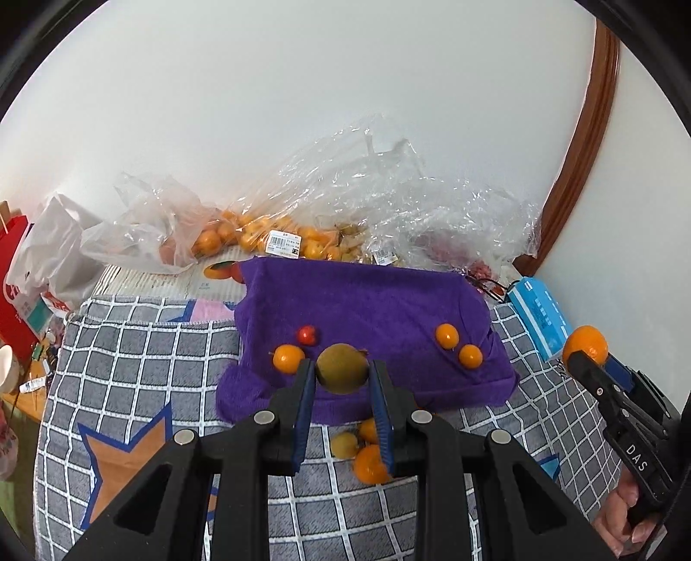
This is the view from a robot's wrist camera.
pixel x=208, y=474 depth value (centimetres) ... 6
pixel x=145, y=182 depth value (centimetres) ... 22
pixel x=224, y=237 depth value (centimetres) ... 40
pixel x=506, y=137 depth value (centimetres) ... 39
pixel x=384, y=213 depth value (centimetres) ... 40
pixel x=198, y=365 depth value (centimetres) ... 26
